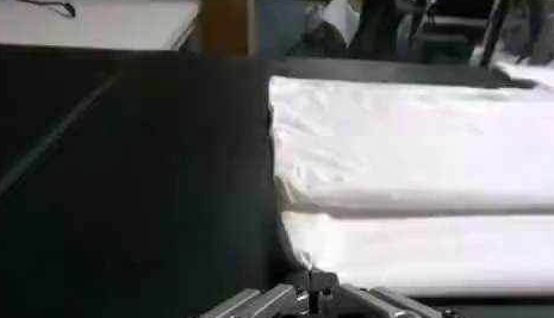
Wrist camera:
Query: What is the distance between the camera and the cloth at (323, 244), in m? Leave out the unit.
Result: 0.249
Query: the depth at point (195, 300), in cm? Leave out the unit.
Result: 22.3
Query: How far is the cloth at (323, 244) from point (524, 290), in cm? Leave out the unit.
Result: 12.3
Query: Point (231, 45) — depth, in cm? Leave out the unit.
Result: 113.3
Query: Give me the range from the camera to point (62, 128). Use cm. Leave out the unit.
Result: 39.3
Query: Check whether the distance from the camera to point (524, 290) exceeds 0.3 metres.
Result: no
